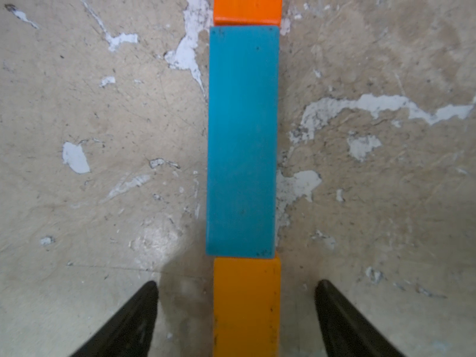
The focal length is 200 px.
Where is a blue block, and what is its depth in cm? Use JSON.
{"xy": [244, 47], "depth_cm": 8.4}
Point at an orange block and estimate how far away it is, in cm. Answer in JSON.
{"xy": [246, 279], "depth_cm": 8.7}
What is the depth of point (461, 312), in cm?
9.6
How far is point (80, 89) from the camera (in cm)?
10.1
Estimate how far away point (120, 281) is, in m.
0.102
